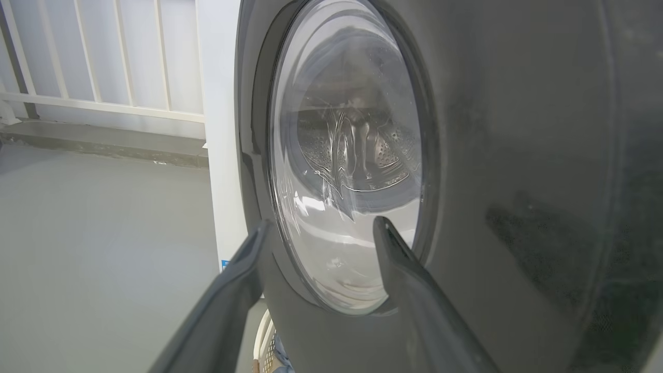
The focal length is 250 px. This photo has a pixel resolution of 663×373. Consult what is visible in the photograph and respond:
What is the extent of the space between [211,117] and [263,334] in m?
0.370

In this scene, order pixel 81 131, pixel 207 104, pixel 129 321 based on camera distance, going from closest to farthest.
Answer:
pixel 207 104 → pixel 129 321 → pixel 81 131

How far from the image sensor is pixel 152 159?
121.5 centimetres

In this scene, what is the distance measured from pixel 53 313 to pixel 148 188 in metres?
0.565

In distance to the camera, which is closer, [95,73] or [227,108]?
[227,108]

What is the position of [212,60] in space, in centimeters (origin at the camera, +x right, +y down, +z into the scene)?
(-17.3, -17.7, 38.2)

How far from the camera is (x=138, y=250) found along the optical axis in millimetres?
717

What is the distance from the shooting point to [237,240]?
0.535 meters

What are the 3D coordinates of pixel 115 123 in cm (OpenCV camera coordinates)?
(-107.5, -28.9, 128.0)

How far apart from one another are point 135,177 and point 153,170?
85 millimetres

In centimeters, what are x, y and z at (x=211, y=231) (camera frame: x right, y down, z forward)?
(-37.5, 16.3, 82.5)

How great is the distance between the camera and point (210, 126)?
0.430 meters

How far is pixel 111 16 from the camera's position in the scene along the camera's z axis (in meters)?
1.005

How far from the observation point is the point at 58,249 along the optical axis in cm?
67.6

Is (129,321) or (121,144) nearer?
(129,321)

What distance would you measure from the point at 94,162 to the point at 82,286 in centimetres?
78.5

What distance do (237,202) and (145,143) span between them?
1036 millimetres

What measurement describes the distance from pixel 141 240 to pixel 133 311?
0.257m

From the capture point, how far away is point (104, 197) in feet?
3.028

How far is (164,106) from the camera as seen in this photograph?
1177 millimetres

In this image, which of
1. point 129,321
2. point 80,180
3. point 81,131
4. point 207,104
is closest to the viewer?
point 207,104

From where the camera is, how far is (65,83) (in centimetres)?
114.0
